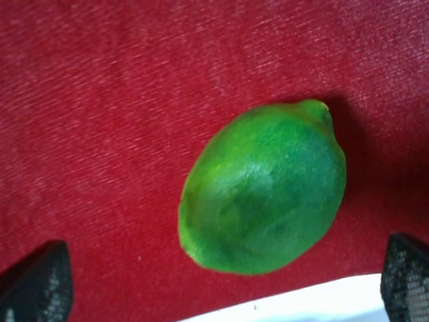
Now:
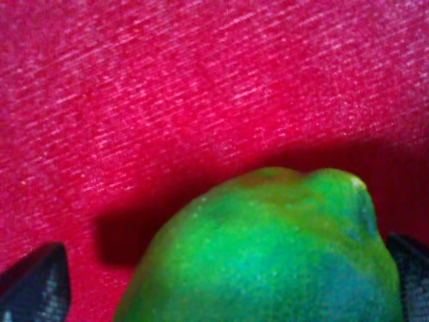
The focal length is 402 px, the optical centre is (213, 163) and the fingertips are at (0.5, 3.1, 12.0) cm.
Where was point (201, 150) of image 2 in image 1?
[235, 99]
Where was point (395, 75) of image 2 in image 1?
[348, 57]
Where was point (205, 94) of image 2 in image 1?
[241, 64]
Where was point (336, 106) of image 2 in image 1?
[315, 74]
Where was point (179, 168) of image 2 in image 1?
[221, 110]
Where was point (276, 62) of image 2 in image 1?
[282, 47]
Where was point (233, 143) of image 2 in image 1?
[254, 95]
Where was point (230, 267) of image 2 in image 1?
[259, 131]
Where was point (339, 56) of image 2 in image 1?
[318, 45]
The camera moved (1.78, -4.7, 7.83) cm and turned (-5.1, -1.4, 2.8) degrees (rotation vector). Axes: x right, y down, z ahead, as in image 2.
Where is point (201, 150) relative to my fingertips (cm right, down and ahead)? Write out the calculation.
Same point in image 1: (235, 99)
Lens distortion: small
Without the rotation = (235, 99) rotated by (5.1, 1.4, -2.8) degrees = (241, 60)
Parallax in y = 60 − 150 = -90 px
Pixels from centre = 60 − 163 = -103 px
Depth = (focal length × move down − pixels from centre × move ahead) ÷ parallax = (402 × (-4.7) − (-103) × 7.83) ÷ (-90) = (-1889.4 − (-806.49)) ÷ (-90) = -1082.91 ÷ (-90) = 12.0 cm
Right of the camera = (x − centre x) × depth ÷ focal length = (201 − 213) × 12.0 ÷ 402 = -0.4 cm
Down from the camera = (y − centre y) × depth ÷ focal length = (150 − 163) × 12.0 ÷ 402 = -0.4 cm
Offset = (right, down, depth) − fingertips = (-0.4, -0.4, 12.0) − (0.5, 3.1, 12.0) = (-0.9, -3.5, 0.0) cm
Would closing now pinch that exact spot? no
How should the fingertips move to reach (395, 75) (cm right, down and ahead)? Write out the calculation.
Same point in image 1: (348, 57)
Lens distortion: small
Without the rotation = (348, 57) rotated by (5.1, 1.4, -2.8) degrees = (357, 10)
Parallax in y = 10 − 75 = -65 px
Pixels from centre = 10 − 163 = -153 px
Depth = (focal length × move down − pixels from centre × move ahead) ÷ parallax = (402 × (-4.7) − (-153) × 7.83) ÷ (-65) = (-1889.4 − (-1197.99)) ÷ (-65) = -691.41 ÷ (-65) = 10.6 cm
Right of the camera = (x − centre x) × depth ÷ focal length = (395 − 213) × 10.6 ÷ 402 = 4.8 cm
Down from the camera = (y − centre y) × depth ÷ focal length = (75 − 163) × 10.6 ÷ 402 = -2.3 cm
Offset = (right, down, depth) − fingertips = (4.8, -2.3, 10.6) − (0.5, 3.1, 12.0) = (4.3, -5.4, -1.4) cm
Would closing now pinch that exact spot? no
